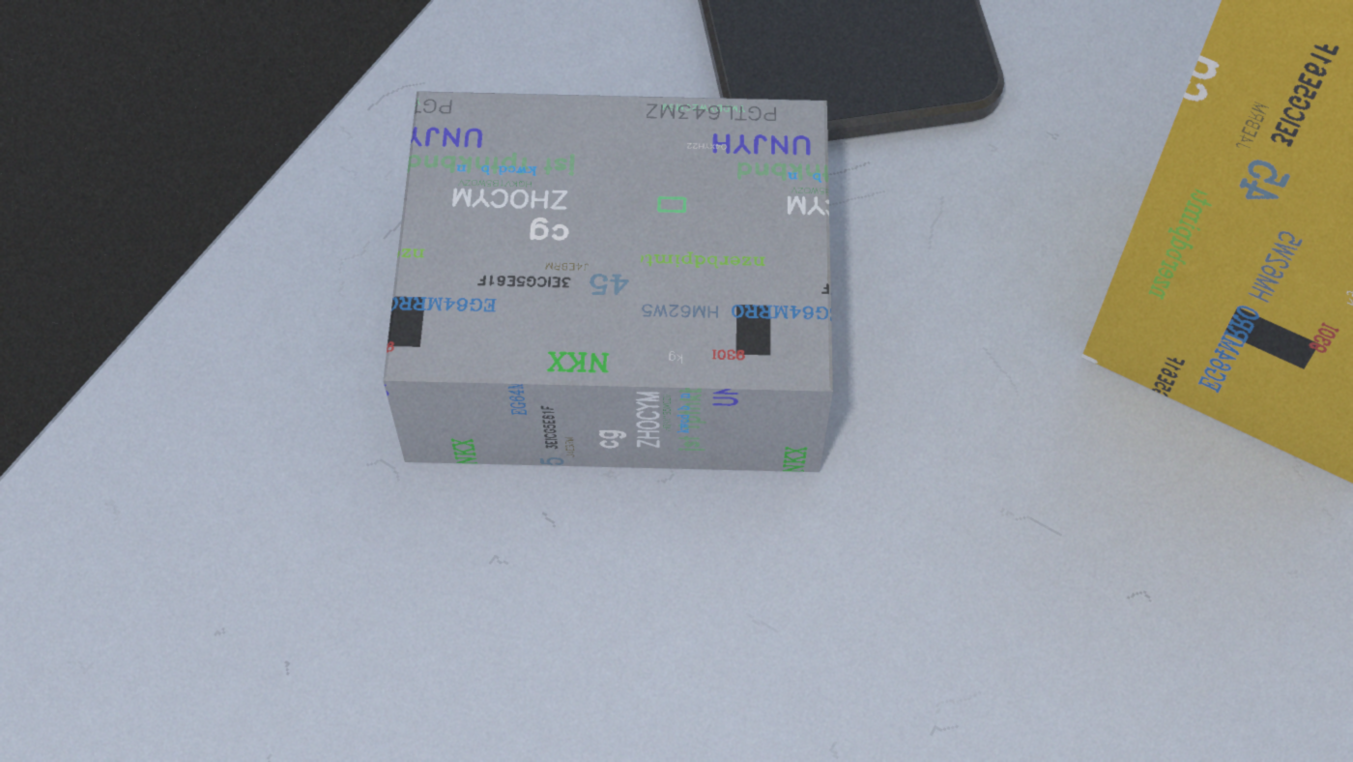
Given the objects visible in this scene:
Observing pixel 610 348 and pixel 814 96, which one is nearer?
pixel 610 348

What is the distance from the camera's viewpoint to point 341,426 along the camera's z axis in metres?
0.46

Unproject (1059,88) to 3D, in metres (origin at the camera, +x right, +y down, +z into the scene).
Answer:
(0.107, -0.081, 0.516)

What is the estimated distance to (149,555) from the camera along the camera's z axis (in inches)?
17.52

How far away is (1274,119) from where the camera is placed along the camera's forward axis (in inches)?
14.65

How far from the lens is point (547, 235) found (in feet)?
1.44

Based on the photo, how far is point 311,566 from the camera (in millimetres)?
444

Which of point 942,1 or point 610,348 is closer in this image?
point 610,348

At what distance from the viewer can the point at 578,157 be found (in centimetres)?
45.1

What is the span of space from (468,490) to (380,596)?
0.03 m

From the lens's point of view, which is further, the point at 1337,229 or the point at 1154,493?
the point at 1154,493

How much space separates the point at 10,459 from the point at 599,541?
0.78 meters

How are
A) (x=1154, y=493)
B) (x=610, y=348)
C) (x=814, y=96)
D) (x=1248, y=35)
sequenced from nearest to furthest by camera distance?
(x=1248, y=35) < (x=610, y=348) < (x=1154, y=493) < (x=814, y=96)

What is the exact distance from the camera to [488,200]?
0.45 metres

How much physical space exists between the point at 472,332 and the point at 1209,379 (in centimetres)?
17.9

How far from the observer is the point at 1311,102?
36.3cm

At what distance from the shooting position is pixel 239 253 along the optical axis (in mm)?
487

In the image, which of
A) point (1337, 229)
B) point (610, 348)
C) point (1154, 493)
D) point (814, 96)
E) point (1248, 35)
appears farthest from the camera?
point (814, 96)

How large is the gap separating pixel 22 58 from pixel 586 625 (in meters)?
0.64

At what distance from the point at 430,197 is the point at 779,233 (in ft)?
0.28

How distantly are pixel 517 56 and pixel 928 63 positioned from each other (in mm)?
114

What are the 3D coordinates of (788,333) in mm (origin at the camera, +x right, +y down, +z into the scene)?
(26, -11, 427)

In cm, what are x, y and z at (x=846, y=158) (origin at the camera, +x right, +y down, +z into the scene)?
(4.6, -6.1, 50.4)
